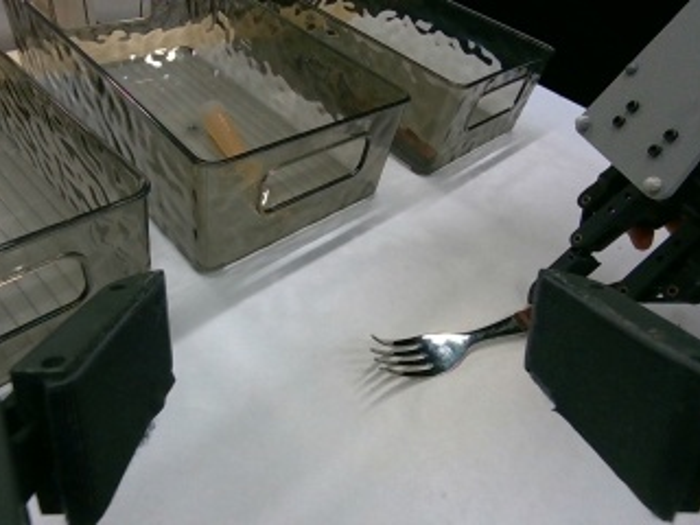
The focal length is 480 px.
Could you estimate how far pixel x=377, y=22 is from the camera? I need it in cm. It's roughly 51.8cm from the lens.
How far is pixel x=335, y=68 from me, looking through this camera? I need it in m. The camera is 0.328m from pixel x=335, y=68.
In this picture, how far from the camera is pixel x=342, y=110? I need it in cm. Approximately 34.0cm.
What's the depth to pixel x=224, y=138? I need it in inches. It's roughly 13.2in from the lens.
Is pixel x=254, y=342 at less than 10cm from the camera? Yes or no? No.
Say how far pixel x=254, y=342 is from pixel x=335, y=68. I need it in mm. I get 200mm.
